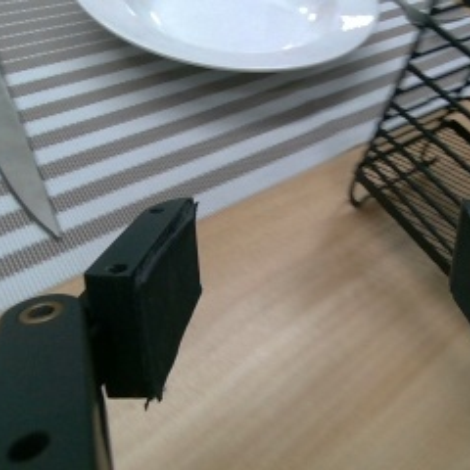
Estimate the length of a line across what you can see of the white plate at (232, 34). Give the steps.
Real size ≈ 15.1 cm
Opposite edges: (120, 36), (367, 36)
Apparent size = 367 - 120 = 247 px
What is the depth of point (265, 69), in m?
0.24
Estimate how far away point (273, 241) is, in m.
0.22
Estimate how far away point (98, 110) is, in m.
0.25
